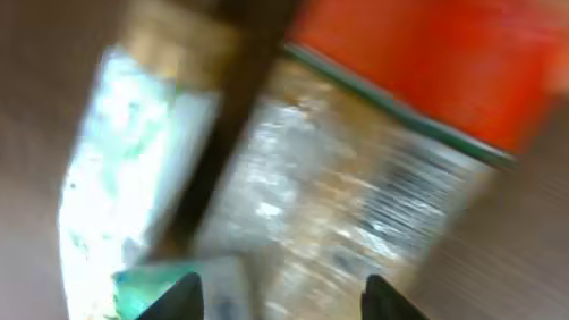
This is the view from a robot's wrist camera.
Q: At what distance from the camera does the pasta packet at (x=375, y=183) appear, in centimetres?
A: 12.8 centimetres
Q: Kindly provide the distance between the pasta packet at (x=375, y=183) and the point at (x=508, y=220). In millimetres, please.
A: 57 millimetres
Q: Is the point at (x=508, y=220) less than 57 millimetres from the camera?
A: Nope
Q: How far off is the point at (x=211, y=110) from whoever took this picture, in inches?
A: 6.6 inches
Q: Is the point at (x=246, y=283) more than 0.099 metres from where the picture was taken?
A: Yep
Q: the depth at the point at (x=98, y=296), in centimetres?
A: 20.2 centimetres
